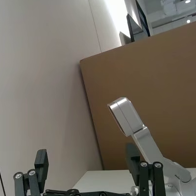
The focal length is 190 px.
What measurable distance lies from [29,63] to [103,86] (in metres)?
0.407

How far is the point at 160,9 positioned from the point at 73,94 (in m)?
3.198

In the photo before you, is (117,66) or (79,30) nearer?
(117,66)

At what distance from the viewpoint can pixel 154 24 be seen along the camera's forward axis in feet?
11.732

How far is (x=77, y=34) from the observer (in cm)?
101.0

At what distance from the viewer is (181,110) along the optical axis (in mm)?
840

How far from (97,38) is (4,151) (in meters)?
0.970

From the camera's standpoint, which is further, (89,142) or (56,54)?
(89,142)

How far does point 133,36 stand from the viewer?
7.159ft

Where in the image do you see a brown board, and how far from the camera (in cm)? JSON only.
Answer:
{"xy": [165, 86], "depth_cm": 84.9}

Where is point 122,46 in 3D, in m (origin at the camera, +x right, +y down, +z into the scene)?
(0.110, -0.235, 0.890)

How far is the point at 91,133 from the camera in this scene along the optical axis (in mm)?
975

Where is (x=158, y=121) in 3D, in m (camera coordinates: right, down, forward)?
(0.266, 0.103, 0.884)

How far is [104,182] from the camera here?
2.498 ft

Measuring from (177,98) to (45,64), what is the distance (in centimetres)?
55.9

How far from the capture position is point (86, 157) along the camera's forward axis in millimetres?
898

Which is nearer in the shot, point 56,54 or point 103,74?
point 56,54

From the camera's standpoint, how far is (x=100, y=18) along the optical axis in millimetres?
1383
